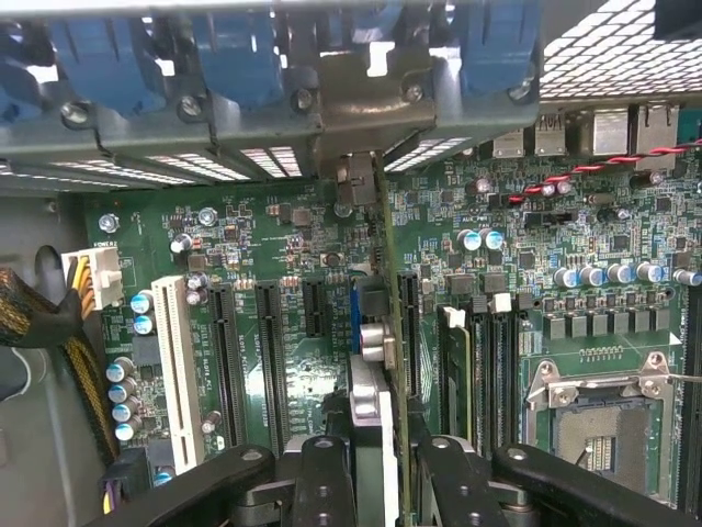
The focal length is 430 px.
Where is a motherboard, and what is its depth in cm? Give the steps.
Location: (542, 306)
Edge pixels: (103, 332), (685, 329)
Span in pixels = √((685 - 103)² + (332 - 329)²) = 582 px
Actual span ≈ 27.6 cm
Distance = focal length · actual span / span in pixels = 430 · 27.6 / 582 = 20.4 cm
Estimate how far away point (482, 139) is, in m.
0.104
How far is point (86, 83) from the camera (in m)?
0.066
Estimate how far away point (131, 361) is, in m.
0.193
